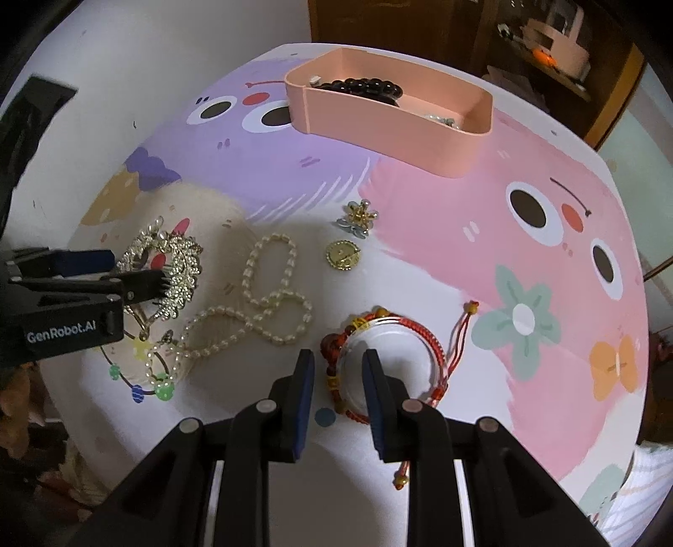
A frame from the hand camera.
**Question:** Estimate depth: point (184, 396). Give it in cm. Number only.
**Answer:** 12.2

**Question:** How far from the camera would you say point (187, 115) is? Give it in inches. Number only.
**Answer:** 9.1

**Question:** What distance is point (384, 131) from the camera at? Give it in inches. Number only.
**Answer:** 6.4

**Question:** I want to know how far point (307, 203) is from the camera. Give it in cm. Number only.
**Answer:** 16.6

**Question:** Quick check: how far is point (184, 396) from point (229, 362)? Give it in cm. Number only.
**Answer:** 3.8

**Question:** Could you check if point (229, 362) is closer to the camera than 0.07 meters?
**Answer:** No

